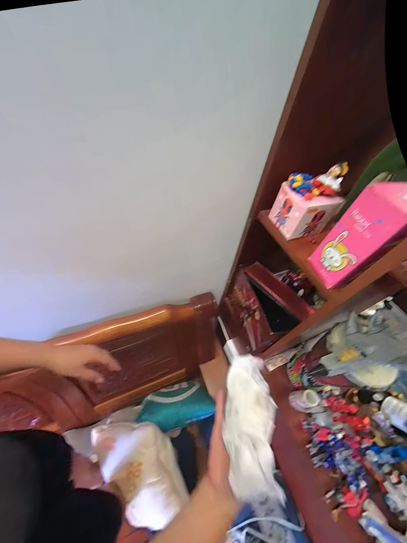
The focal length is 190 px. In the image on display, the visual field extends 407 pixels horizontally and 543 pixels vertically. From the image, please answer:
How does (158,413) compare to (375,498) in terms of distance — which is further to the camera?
(158,413)

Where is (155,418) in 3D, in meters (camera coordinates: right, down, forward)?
(-0.200, 0.612, 0.790)

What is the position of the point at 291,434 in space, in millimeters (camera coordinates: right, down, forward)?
(278, 511, 596)

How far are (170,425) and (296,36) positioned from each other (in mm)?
1120

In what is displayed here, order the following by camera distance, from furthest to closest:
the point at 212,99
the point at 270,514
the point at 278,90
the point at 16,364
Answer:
1. the point at 270,514
2. the point at 16,364
3. the point at 278,90
4. the point at 212,99

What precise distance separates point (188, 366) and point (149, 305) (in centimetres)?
47.4

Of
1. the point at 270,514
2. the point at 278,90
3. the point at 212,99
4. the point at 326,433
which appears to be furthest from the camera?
the point at 270,514

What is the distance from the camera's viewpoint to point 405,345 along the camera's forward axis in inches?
16.13

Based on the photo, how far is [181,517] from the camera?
266 mm

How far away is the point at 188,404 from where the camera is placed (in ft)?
2.702

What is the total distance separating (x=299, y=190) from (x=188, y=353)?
2.729 ft

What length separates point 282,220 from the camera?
438 mm

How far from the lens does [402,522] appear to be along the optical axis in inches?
19.08

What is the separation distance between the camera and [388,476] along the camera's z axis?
519 mm

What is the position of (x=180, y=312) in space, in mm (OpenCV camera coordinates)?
(-85, 156, 716)

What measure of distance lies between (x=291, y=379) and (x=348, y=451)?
0.201 metres

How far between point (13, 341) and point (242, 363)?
434mm

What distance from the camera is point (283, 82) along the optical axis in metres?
0.294

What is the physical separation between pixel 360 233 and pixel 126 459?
0.955 metres

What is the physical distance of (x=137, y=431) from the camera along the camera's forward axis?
2.271ft

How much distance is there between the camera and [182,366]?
95.8 cm

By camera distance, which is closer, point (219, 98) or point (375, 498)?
point (219, 98)

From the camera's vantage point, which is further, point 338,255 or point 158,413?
point 158,413
